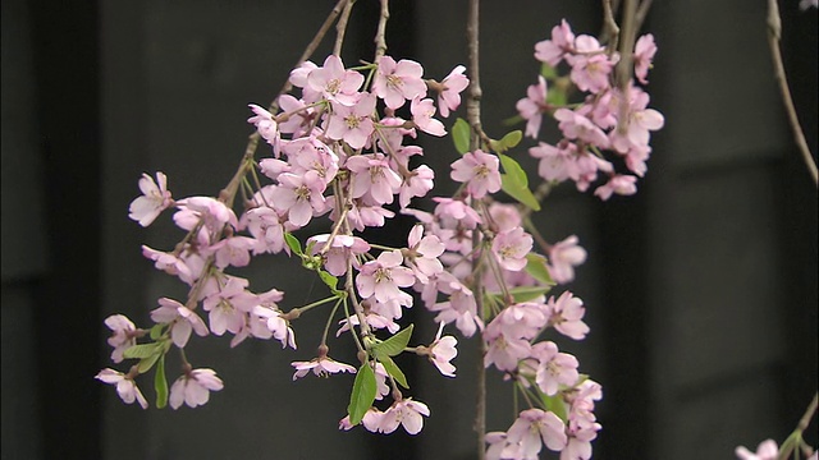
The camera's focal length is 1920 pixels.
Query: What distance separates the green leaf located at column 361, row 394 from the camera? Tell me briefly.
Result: Around 88.8 cm.
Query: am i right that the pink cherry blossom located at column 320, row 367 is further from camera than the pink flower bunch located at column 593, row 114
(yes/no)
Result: No.
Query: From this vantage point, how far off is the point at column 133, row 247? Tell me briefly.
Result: Depth: 129.8 cm.
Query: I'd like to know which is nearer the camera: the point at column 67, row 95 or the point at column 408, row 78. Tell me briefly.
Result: The point at column 408, row 78, it seems.
